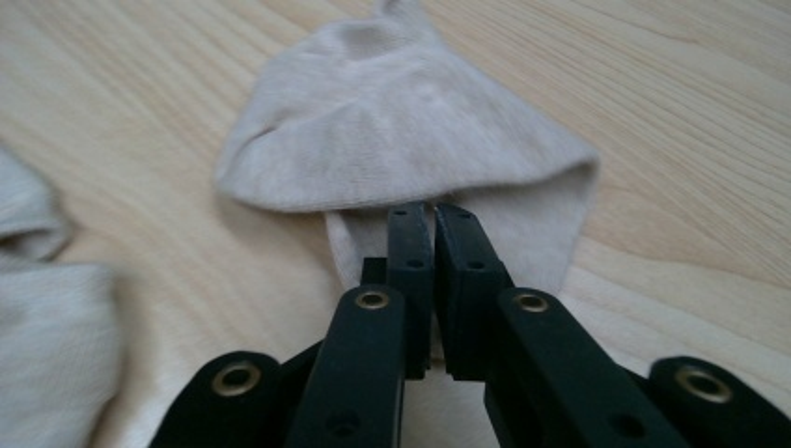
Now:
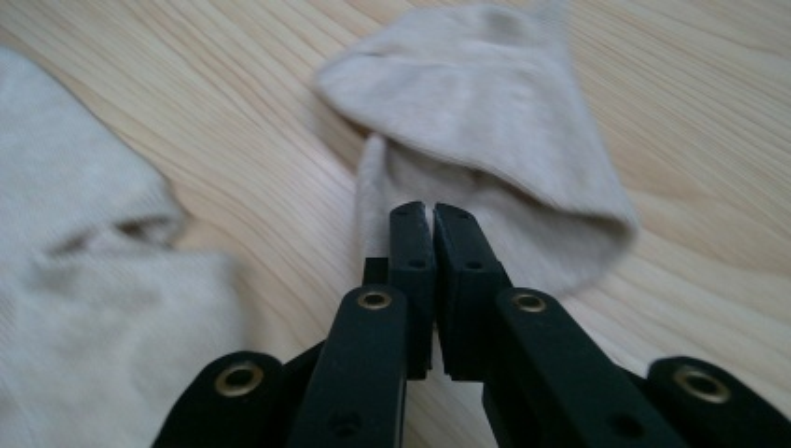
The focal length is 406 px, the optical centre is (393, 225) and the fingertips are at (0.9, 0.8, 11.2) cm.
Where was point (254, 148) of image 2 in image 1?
[155, 154]
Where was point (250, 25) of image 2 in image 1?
[158, 27]
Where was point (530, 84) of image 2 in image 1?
[429, 80]
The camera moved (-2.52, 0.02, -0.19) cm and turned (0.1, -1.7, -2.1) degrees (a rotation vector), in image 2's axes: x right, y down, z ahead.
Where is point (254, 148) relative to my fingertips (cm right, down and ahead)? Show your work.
In image 1: (155, 154)
Lens distortion: small
Without the rotation = (155, 154) rotated by (-0.1, 1.7, 2.1) degrees = (174, 148)
Disparity in x = 174 - 254 = -80 px
Pixels from centre = 174 - 393 = -219 px
Depth = (focal length * move right - pixels from centre * move ahead) / disparity = (406 * (-2.52) - (-219) * (-0.19)) / (-80) = (-1023.12 - 41.61) / (-80) = -1064.73 / (-80) = 13.3 cm
Right of the camera = (x - centre x) * depth / focal length = (254 - 393) * 13.3 / 406 = -4.6 cm
Down from the camera = (y - centre y) * depth / focal length = (148 - 225) * 13.3 / 406 = -2.5 cm
From the fingertips = (right, down, depth) - fingertips = (-4.6, -2.5, 13.3) - (0.9, 0.8, 11.2) = (-5.5, -3.3, 2.1) cm
Is that point where the fingertips would close? no
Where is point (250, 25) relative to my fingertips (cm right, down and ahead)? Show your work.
In image 1: (158, 27)
Lens distortion: small
Without the rotation = (158, 27) rotated by (-0.1, 1.7, 2.1) degrees = (181, 23)
Disparity in x = 181 - 250 = -69 px
Pixels from centre = 181 - 393 = -212 px
Depth = (focal length * move right - pixels from centre * move ahead) / disparity = (406 * (-2.52) - (-212) * (-0.19)) / (-69) = (-1023.12 - 40.28) / (-69) = -1063.4 / (-69) = 15.4 cm
Right of the camera = (x - centre x) * depth / focal length = (250 - 393) * 15.4 / 406 = -5.4 cm
Down from the camera = (y - centre y) * depth / focal length = (25 - 225) * 15.4 / 406 = -7.6 cm
From the fingertips = (right, down, depth) - fingertips = (-5.4, -7.6, 15.4) - (0.9, 0.8, 11.2) = (-6.3, -8.4, 4.2) cm
Is that point where the fingertips would close? no
